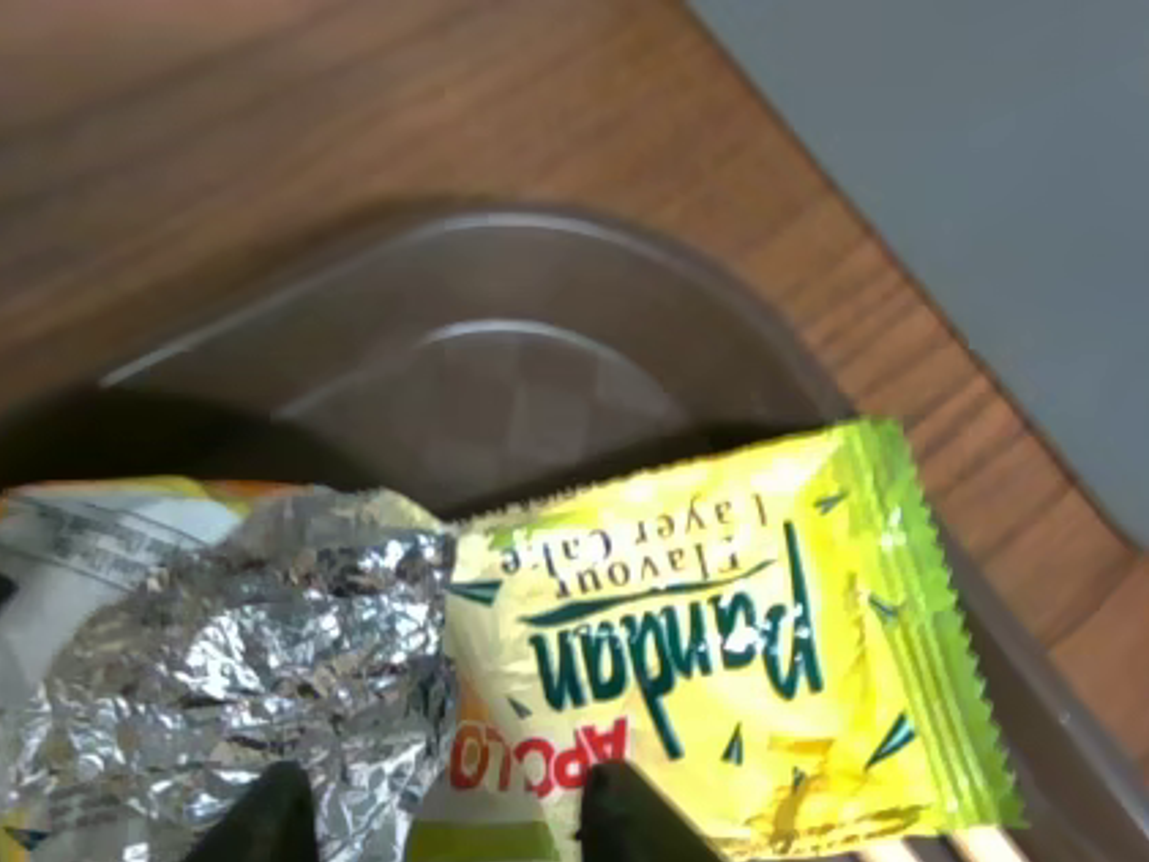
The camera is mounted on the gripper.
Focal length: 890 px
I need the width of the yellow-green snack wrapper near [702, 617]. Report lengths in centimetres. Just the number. 7
